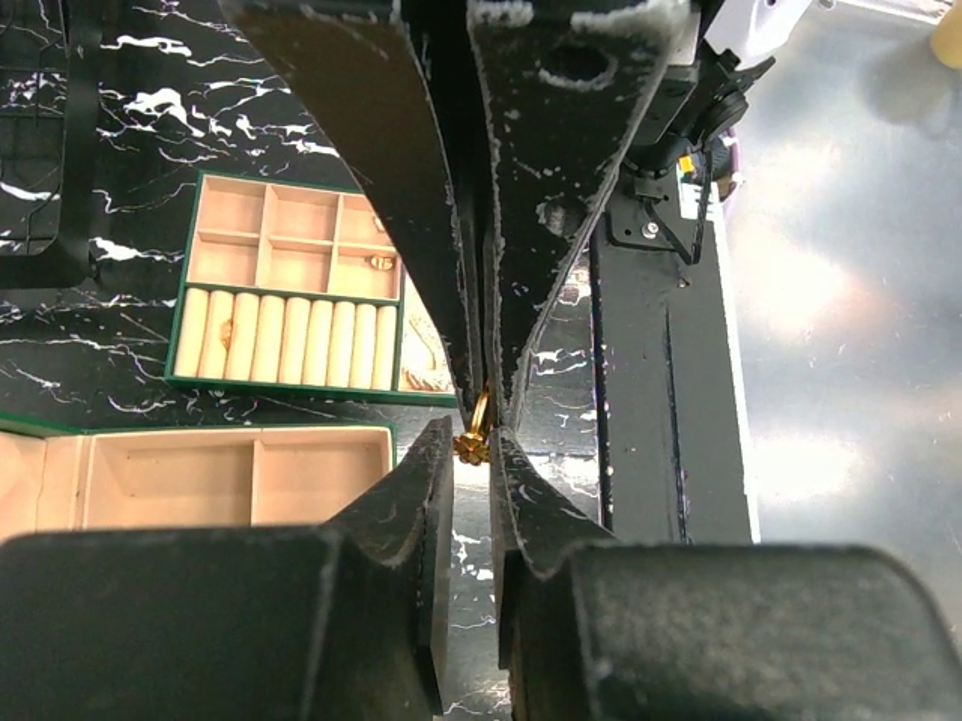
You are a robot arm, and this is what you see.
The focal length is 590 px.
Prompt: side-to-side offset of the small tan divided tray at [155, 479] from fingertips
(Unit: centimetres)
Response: left 20.8

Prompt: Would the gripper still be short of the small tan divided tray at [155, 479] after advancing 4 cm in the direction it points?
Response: yes

